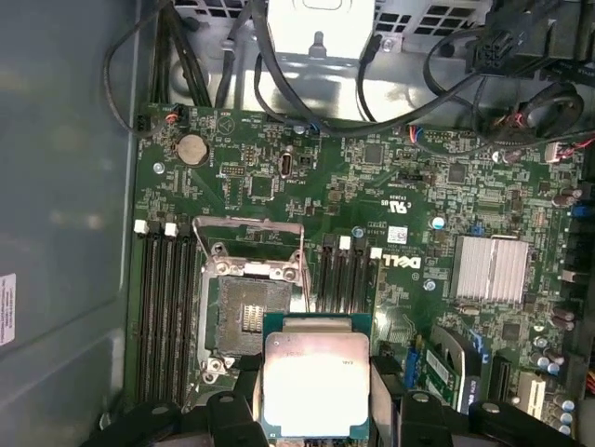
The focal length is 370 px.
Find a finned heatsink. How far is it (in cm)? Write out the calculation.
Position in the image: (493, 271)
Edges: (454, 266), (525, 272)
Size in the image = √((525 − 454)² + (272 − 266)²) = 71 px
Actual size ≈ 4.7 cm
Distance from the camera = focal length × actual size ÷ size in the image = 370 × 4.7 ÷ 71 = 24.5 cm
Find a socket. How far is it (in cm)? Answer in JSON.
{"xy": [253, 306], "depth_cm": 25.9}
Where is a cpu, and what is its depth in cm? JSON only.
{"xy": [314, 381], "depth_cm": 14.3}
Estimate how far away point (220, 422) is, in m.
0.09
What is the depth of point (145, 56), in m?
0.26
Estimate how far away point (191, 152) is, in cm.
25.0
